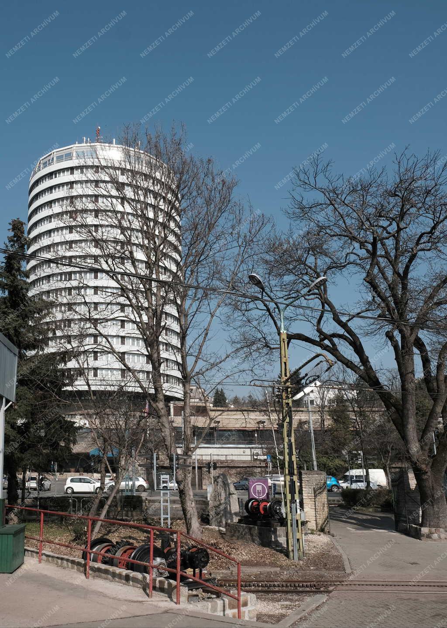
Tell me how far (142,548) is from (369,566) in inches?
321

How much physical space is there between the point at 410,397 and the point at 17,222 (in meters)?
17.8

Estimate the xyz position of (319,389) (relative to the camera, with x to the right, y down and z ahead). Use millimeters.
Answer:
(9666, 7518, 56812)

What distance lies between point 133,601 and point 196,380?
11792 mm

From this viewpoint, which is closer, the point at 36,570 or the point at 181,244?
the point at 36,570

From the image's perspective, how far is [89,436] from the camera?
2470 centimetres

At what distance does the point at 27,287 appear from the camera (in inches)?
944

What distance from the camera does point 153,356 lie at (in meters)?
20.4

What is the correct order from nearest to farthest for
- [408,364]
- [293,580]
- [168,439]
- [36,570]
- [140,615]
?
[140,615]
[36,570]
[293,580]
[168,439]
[408,364]

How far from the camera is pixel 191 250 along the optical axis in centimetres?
2123

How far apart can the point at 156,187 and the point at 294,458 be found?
10781 mm

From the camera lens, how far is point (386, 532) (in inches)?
949

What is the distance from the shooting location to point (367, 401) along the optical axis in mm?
38750

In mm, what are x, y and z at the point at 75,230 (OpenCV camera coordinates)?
(-5534, -3121, 21125)

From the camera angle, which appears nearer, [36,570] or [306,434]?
[36,570]

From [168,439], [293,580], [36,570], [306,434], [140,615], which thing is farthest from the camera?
[306,434]

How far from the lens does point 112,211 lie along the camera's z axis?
2064 centimetres

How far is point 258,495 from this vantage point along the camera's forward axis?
23203 millimetres

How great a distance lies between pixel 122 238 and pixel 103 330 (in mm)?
36768

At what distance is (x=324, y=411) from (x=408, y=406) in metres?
33.6

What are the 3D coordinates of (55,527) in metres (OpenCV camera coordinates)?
(-6.63, 8.40, 22.28)

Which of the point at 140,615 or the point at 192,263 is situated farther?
the point at 192,263

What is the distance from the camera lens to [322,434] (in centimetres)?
5734
